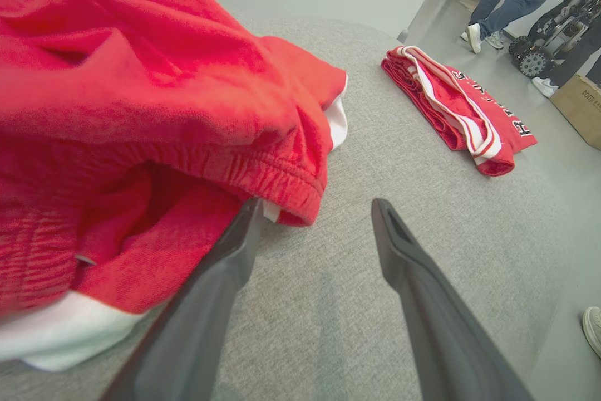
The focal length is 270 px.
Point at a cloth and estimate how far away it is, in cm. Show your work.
Position in the image: (478, 127)
Edges: (388, 51), (513, 158)
Size in pixels = √((513 - 388)² + (158 - 51)²) = 165 px
True size ≈ 18.8 cm
Depth = focal length × true size / size in pixels = 270 × 18.8 / 165 = 30.8 cm
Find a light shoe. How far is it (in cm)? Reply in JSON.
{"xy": [596, 332], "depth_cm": 68.9}
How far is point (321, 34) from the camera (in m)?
0.364
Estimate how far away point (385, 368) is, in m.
0.140
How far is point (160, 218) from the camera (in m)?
0.106
